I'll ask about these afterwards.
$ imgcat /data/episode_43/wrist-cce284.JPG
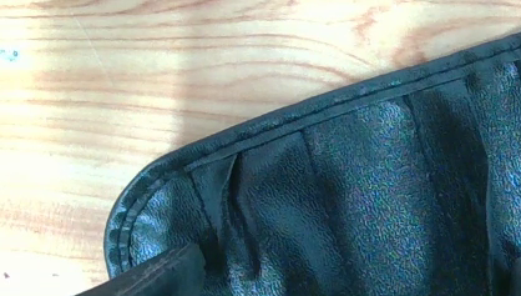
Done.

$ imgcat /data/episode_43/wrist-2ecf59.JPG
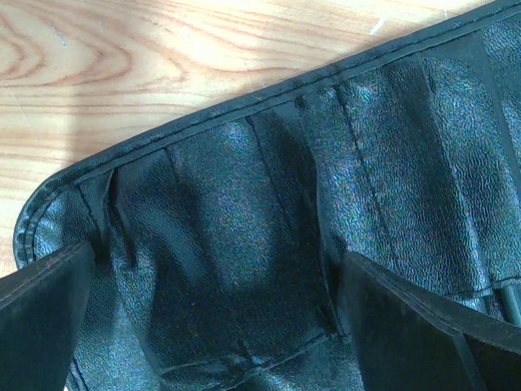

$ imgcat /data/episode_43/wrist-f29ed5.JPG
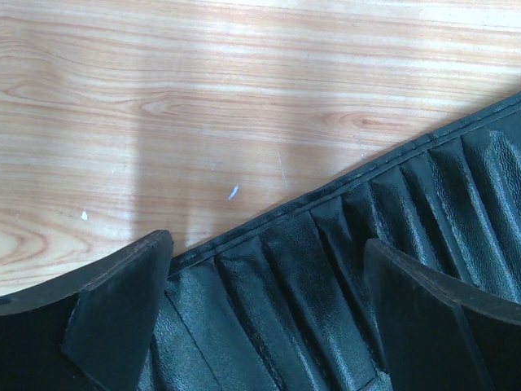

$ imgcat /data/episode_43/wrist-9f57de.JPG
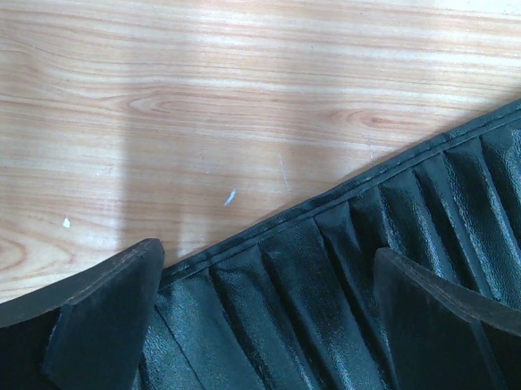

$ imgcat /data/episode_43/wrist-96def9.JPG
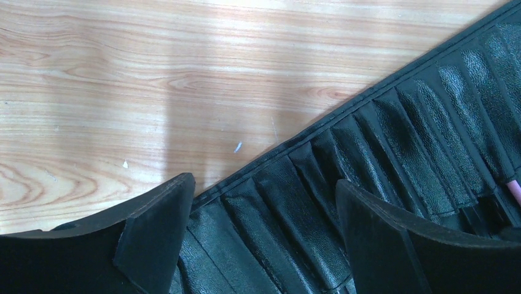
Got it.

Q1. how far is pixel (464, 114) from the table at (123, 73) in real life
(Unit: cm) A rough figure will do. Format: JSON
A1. {"answer_cm": 19}

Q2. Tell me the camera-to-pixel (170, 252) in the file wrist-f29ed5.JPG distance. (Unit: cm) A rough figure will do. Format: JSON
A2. {"answer_cm": 15}

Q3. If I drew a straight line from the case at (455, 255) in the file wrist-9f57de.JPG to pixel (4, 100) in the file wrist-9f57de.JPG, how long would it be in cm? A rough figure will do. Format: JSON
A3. {"answer_cm": 18}

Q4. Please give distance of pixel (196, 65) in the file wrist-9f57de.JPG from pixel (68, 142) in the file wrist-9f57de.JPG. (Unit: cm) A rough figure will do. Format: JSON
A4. {"answer_cm": 6}

